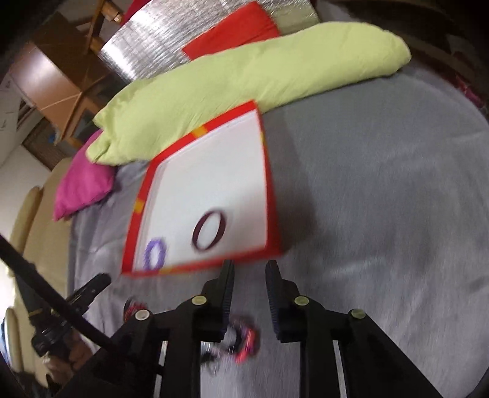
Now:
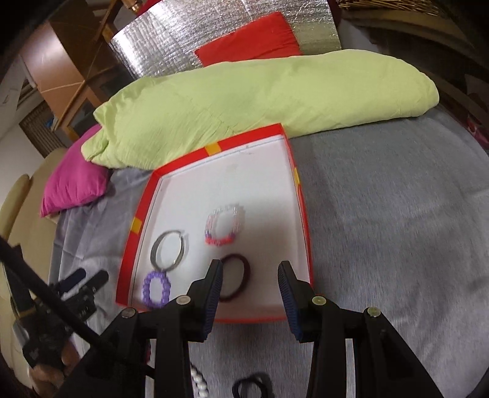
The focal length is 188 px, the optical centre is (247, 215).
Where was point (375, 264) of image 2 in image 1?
[340, 206]
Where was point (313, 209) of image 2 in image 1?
[281, 166]
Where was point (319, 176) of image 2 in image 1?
[287, 138]
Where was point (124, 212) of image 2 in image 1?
[130, 201]
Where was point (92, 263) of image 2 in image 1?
[104, 250]
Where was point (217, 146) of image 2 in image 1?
[203, 129]
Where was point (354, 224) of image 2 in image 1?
[318, 172]
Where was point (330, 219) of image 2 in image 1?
[295, 171]
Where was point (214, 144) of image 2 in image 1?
[200, 127]
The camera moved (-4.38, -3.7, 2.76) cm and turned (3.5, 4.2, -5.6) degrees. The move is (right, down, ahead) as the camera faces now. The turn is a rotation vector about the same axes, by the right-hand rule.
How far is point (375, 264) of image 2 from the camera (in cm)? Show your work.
In image 1: (340, 206)
Lens distortion: too large to triangulate
Estimated depth ~ 14.3 cm
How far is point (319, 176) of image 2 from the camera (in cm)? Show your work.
In image 1: (287, 138)
Lens distortion: too large to triangulate
Estimated depth ~ 22.2 cm
